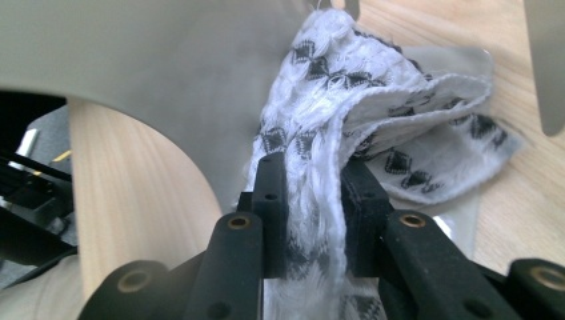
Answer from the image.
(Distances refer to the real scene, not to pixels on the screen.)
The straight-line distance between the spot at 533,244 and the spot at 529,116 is 0.05m.
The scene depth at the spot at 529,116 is 0.12m.
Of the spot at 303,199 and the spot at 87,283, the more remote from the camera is the spot at 87,283.
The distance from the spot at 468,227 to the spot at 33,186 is 1.52m.
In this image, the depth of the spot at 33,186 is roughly 1.17m.
